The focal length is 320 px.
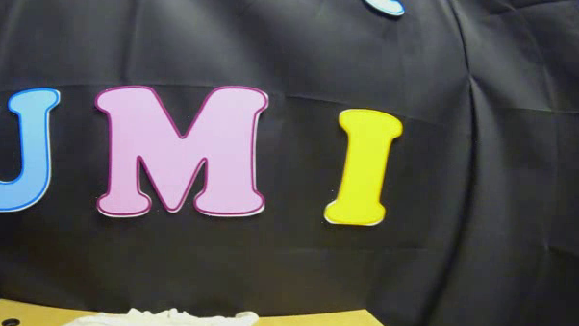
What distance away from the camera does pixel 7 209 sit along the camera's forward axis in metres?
0.465

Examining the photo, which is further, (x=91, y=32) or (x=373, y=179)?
(x=373, y=179)

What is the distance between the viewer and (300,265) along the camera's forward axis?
0.723m

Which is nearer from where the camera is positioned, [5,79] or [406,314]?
[5,79]

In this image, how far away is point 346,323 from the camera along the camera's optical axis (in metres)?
0.708

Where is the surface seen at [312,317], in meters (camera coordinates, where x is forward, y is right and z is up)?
(0.743, 0.087, -0.465)

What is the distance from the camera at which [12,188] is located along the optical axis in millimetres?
466

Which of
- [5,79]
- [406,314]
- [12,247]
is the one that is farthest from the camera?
[406,314]

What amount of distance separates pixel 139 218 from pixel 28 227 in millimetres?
288

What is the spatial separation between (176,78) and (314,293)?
26.79 inches

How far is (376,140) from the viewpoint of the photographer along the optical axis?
0.739 meters

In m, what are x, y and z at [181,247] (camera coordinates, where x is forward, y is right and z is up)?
(0.633, -0.239, -0.214)

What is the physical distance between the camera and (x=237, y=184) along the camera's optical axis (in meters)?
0.641

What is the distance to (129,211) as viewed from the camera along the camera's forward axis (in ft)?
1.875

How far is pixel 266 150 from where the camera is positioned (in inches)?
26.08

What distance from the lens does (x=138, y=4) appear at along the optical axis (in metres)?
0.538

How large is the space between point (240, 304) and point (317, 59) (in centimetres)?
70.8

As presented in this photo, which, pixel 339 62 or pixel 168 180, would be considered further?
pixel 339 62

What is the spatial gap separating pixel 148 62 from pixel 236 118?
228 millimetres

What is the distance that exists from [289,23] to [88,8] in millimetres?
448

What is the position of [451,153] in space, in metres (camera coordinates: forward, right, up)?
(0.806, 0.476, 0.053)

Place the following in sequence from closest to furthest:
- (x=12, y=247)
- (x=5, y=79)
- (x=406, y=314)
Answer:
(x=5, y=79)
(x=12, y=247)
(x=406, y=314)

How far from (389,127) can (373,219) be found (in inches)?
10.29
